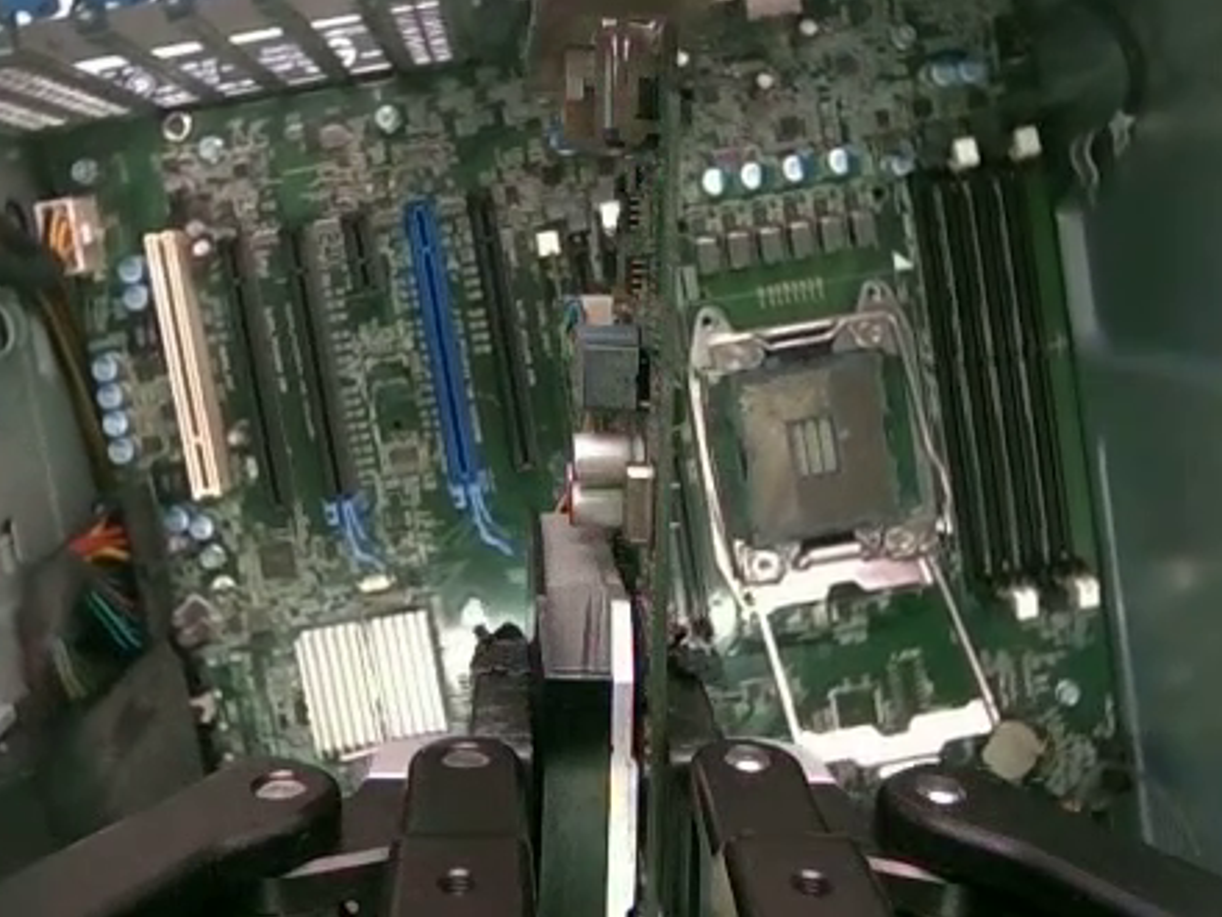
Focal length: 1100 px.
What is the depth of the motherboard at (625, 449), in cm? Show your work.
Actual size ≈ 30.8 cm
Edges: (170, 568), (1065, 334)
Size in the image = √((1065 - 170)² + (568 - 334)²) = 925 px
Distance from the camera = focal length × actual size / size in the image = 1100 × 30.8 / 925 = 36.6 cm
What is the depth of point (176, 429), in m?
0.361
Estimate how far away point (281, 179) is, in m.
0.357
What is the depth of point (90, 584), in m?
0.318
